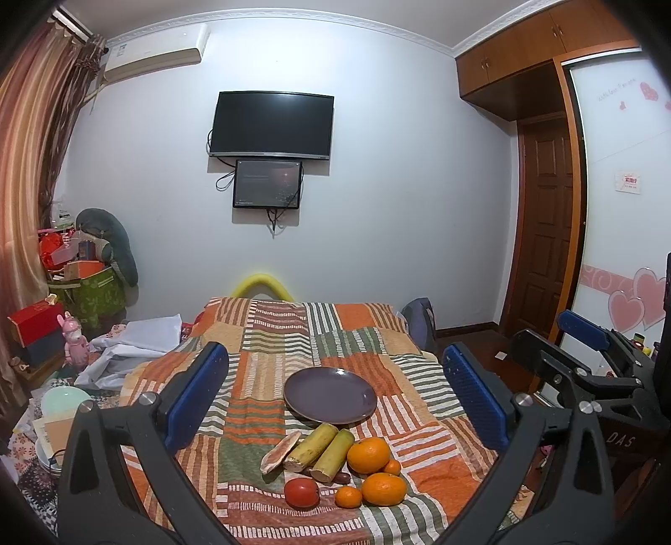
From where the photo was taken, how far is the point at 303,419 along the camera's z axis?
432mm

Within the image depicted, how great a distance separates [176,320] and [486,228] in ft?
7.347

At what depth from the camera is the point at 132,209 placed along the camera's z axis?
1264 mm

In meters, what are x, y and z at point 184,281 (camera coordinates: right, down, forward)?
(-0.983, 0.073, 1.460)

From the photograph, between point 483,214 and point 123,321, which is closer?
point 123,321

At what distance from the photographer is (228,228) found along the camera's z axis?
146.5 cm

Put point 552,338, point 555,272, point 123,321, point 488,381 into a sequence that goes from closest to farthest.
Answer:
point 488,381
point 552,338
point 123,321
point 555,272

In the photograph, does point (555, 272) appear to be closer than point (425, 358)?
No

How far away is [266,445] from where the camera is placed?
34.7cm

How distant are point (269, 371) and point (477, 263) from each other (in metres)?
1.956

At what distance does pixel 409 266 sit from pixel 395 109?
113.2 centimetres

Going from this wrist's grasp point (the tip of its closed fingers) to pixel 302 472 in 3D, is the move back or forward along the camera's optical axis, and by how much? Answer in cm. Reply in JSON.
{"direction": "forward", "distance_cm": 16.9}

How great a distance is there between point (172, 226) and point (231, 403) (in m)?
1.359

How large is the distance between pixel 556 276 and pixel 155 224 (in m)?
2.893

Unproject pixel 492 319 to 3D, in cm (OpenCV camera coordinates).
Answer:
(152.0, 47.9, 216.0)

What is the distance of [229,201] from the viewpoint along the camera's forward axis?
1.429 meters

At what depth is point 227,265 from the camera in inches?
59.45

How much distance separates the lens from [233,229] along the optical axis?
4.828ft

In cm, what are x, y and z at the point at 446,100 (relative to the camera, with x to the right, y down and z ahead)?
(86.5, -133.7, 157.2)

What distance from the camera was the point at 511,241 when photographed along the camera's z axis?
6.384ft

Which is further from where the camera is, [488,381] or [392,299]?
[392,299]

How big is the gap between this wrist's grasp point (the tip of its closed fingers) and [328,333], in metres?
0.665

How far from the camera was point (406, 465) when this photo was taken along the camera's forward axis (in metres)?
0.327

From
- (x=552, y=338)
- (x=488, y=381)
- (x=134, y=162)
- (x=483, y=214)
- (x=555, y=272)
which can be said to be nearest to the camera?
(x=488, y=381)

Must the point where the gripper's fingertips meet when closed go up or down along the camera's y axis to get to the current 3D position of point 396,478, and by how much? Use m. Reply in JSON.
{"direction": "down", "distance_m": 0.249}

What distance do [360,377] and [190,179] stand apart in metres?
1.471

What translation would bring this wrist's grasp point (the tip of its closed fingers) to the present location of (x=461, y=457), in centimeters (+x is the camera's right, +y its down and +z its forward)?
(22.2, 29.9, 19.8)
